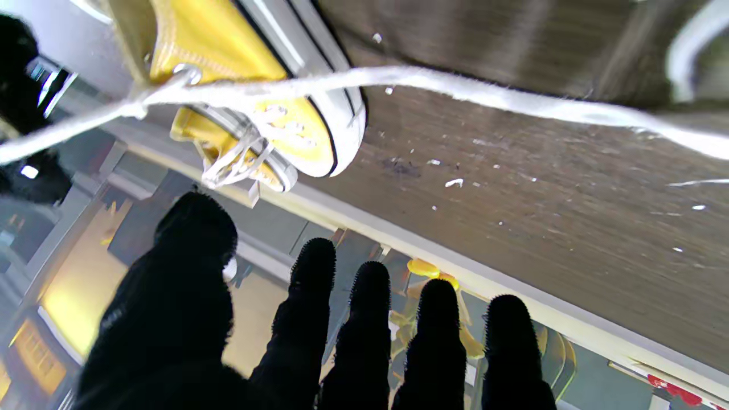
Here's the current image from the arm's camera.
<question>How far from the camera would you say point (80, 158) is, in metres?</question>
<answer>0.810 metres</answer>
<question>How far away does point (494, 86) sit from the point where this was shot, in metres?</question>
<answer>0.146 metres</answer>
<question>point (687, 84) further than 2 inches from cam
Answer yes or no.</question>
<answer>yes</answer>
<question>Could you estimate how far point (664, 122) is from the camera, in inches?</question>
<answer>4.7 inches</answer>
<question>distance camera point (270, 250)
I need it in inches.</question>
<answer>24.0 inches</answer>
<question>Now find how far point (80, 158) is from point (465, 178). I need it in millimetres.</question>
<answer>990 millimetres</answer>
